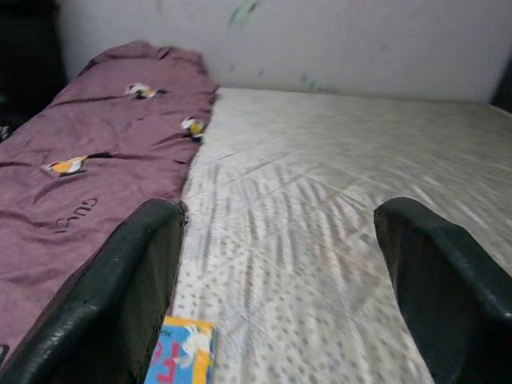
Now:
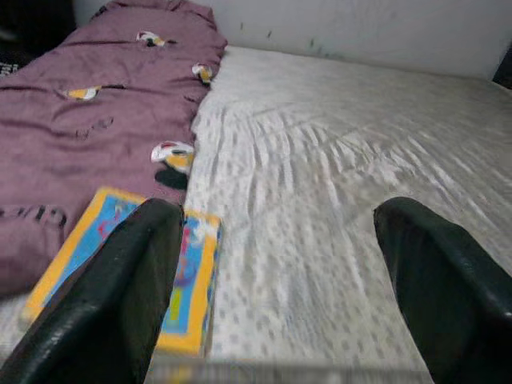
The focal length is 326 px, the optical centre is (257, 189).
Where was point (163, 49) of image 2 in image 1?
[153, 101]
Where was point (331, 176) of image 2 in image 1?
[333, 245]
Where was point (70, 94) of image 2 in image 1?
[54, 168]
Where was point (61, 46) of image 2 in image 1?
[49, 108]
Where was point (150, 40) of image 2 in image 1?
[139, 92]
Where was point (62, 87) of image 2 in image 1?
[46, 159]
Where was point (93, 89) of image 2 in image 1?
[78, 160]
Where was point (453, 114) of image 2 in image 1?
[455, 150]
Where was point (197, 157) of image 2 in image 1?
[188, 234]
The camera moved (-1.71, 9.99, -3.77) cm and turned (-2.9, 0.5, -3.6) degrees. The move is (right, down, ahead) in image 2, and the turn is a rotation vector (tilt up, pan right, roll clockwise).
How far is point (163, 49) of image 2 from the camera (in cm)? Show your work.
In image 1: (153, 101)
Lens distortion: small
With the camera's turn undone = (153, 101) rotated by (2.9, -0.5, 3.6) degrees = (155, 76)
Disparity in y = 76 - 49 = 27 px
Pixels from centre = 76 - 189 = -113 px
Depth = (focal length * move down - pixels from centre * move ahead) / disparity = (326 * 9.99 - (-113) * (-3.77)) / 27 = (3256.74 - 426.01) / 27 = 2830.73 / 27 = 104.8 cm
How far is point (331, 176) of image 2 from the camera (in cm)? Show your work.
In image 1: (333, 245)
Lens distortion: small
With the camera's turn undone = (333, 245) rotated by (2.9, -0.5, 3.6) degrees = (326, 233)
Disparity in y = 233 - 176 = 57 px
Pixels from centre = 233 - 189 = 44 px
Depth = (focal length * move down - pixels from centre * move ahead) / disparity = (326 * 9.99 - 44 * (-3.77)) / 57 = (3256.74 - (-165.88)) / 57 = 3422.62 / 57 = 60.0 cm
